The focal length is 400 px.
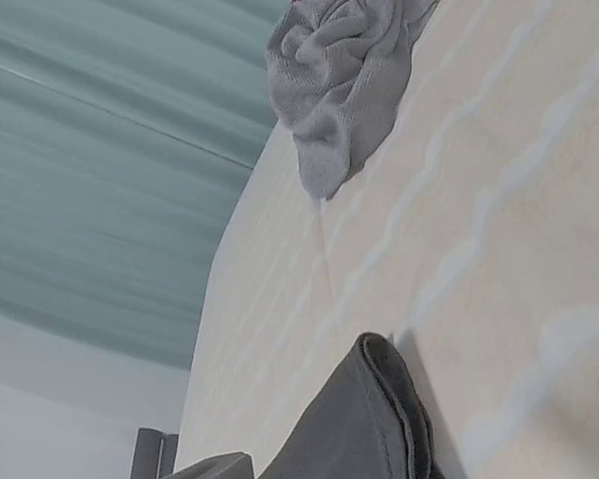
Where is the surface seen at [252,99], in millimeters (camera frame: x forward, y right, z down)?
(1630, -207, -566)

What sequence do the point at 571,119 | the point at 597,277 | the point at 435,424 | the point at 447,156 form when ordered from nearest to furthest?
the point at 597,277, the point at 571,119, the point at 435,424, the point at 447,156

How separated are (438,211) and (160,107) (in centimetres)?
168.8

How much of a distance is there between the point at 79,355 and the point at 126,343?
0.32m

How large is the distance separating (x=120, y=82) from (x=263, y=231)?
1.27m

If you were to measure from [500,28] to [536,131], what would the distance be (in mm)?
106

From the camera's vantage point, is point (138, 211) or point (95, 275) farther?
point (95, 275)

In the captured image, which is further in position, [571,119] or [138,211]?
[138,211]

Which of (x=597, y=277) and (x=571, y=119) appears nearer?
(x=597, y=277)

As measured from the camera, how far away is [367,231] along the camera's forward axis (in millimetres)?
287

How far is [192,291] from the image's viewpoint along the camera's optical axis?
2303mm

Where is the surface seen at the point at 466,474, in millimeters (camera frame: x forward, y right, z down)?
(126, 59, 90)

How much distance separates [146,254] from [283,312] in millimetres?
1892

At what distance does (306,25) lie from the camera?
365mm

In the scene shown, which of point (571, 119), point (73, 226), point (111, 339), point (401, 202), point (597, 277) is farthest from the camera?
point (111, 339)

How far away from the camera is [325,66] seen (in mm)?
327

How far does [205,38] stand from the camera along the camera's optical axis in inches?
58.66

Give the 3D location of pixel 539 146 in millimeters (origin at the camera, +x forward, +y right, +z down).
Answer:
(145, 100, -42)

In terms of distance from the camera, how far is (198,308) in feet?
7.80

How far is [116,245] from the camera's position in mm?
2113

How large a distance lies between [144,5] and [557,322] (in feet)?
5.69

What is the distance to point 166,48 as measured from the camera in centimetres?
151.6

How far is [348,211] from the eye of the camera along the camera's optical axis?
0.34 meters
